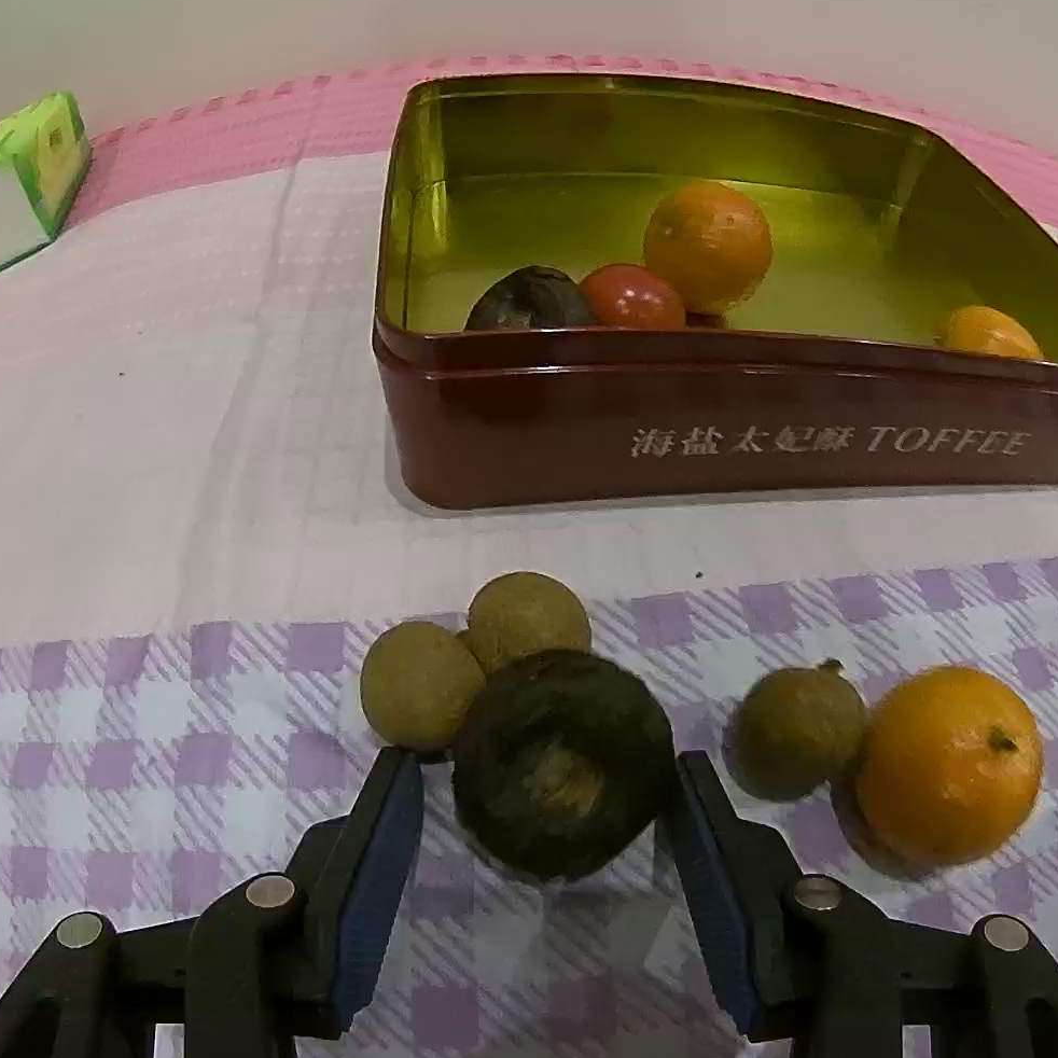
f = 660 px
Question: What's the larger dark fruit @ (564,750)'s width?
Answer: The larger dark fruit @ (564,750) has a width of 1.4 inches.

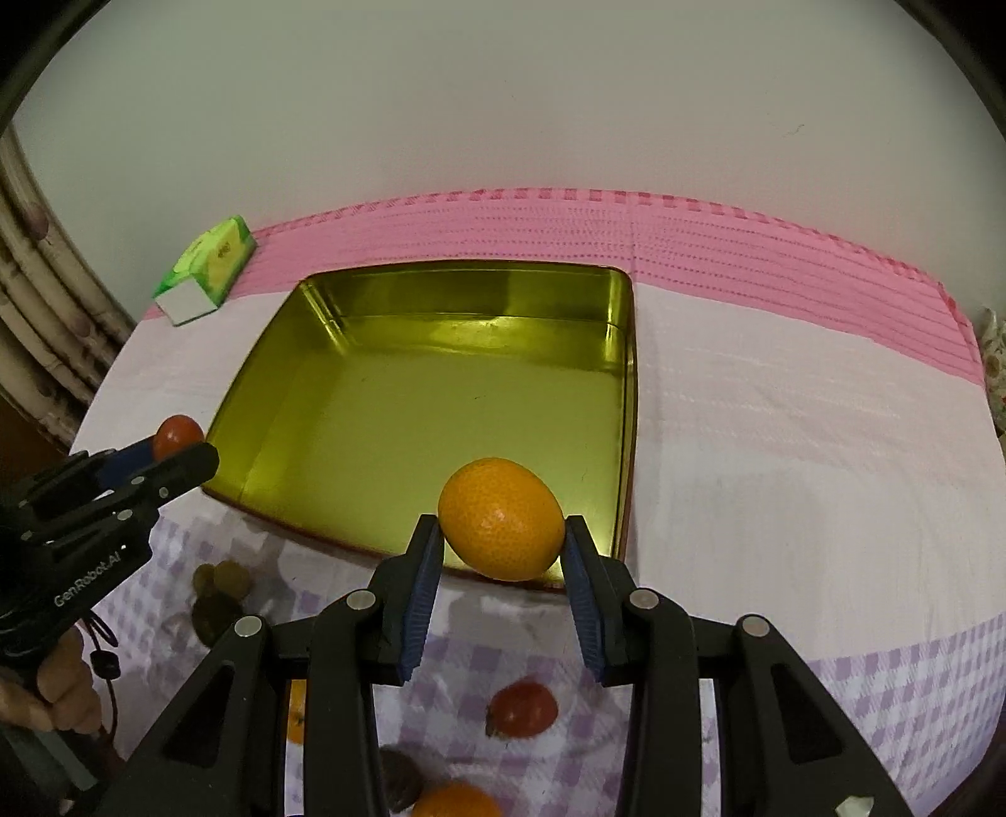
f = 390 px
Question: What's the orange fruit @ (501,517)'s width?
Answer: The orange fruit @ (501,517) has a width of 1.5 inches.

